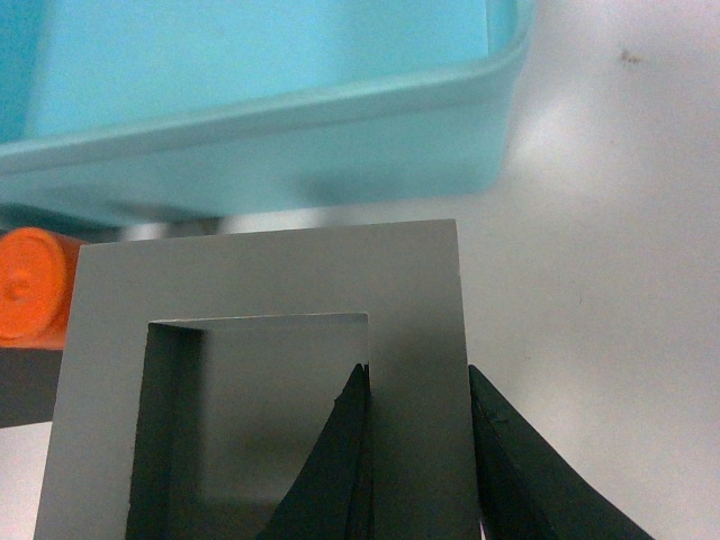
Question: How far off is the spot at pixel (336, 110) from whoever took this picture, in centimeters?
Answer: 13.1 cm

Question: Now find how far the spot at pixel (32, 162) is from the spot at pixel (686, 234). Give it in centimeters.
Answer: 26.4 cm

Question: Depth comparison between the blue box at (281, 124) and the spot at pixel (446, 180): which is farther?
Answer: the spot at pixel (446, 180)

